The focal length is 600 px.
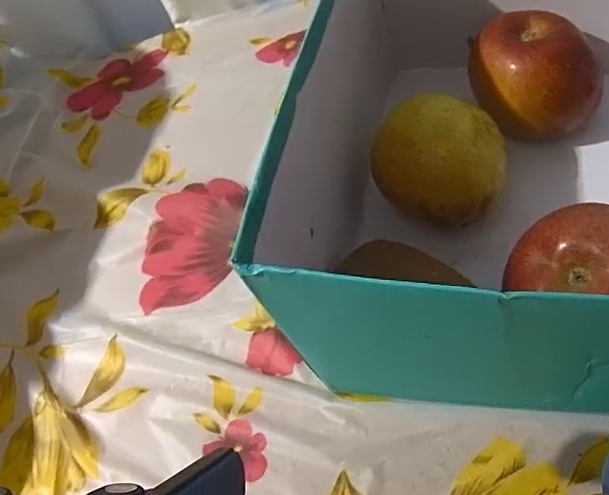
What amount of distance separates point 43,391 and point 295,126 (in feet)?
0.67

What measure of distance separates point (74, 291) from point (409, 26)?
244mm

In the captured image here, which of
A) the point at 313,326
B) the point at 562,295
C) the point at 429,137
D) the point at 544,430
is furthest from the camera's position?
the point at 429,137

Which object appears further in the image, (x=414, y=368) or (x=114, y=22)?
(x=114, y=22)

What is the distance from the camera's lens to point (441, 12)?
31.0 cm

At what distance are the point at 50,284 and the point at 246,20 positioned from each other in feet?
0.78

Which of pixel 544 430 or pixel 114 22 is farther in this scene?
pixel 114 22

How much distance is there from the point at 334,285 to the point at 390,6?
0.21m

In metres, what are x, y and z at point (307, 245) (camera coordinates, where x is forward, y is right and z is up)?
(0.232, 0.001, 0.001)

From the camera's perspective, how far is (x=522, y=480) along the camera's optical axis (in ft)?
0.70

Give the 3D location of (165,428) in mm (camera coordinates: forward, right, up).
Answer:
(274, -69, -84)

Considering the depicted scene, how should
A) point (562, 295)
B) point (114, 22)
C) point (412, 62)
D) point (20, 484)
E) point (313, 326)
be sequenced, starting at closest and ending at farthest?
point (562, 295), point (313, 326), point (20, 484), point (412, 62), point (114, 22)

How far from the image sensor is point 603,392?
190 millimetres

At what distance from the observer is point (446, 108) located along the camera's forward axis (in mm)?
253

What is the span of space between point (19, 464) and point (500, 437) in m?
0.25

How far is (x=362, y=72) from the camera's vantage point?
0.29 meters

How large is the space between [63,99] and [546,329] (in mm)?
412

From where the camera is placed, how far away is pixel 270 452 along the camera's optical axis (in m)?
0.25

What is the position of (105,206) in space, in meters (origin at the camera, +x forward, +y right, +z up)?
(0.360, -0.125, 0.027)

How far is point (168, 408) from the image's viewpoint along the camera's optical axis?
0.28 meters

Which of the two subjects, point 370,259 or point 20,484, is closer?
point 370,259

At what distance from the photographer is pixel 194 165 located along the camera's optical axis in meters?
0.36

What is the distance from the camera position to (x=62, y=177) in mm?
393
